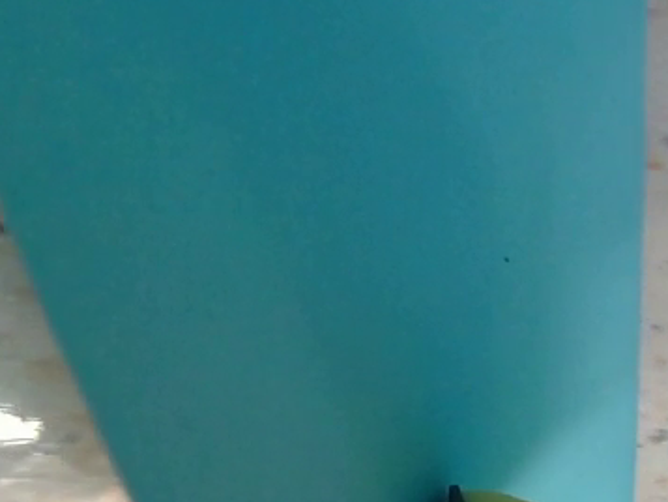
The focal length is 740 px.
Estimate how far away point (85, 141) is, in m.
0.082
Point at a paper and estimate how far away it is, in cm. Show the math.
Location: (322, 199)
Opposite edges: (60, 345), (642, 112)
Size in pixels = √((642 - 60)² + (345 - 112)²) = 627 px
True size ≈ 8.3 cm
Distance from the camera = focal length × true size / size in pixels = 740 × 8.3 / 627 = 9.8 cm
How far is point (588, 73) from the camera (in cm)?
9.9
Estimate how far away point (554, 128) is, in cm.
10.0
